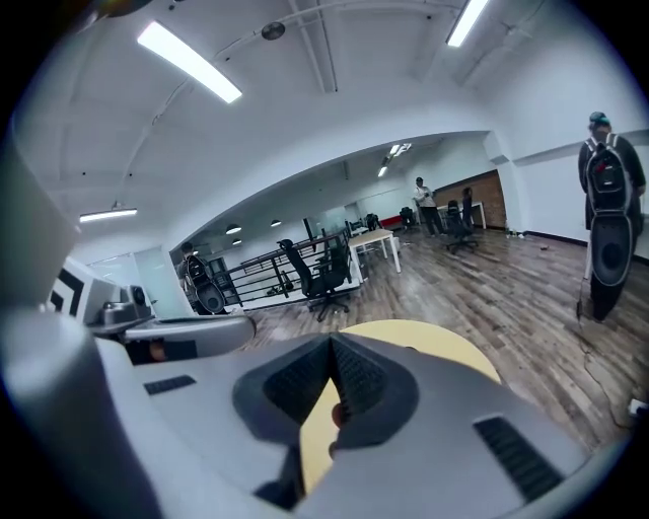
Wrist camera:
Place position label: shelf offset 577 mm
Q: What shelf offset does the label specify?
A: 577 mm
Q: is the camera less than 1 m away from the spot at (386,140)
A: no
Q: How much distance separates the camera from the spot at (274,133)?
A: roughly 2.05 m
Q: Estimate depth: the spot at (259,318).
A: roughly 2.57 m
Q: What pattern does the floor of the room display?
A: Wood-grain planks
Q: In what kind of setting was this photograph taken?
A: It was taken indoors, in a spacious room with white walls and ceiling lights.
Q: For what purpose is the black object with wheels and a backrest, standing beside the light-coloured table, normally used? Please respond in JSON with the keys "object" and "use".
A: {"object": "office chair", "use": "sitting, typically at a desk or table"}
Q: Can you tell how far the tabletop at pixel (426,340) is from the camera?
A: roughly 0.39 m
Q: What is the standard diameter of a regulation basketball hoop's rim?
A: A regulation basketball rim has an inside diameter of 18 inches, or about 46 centimetres.
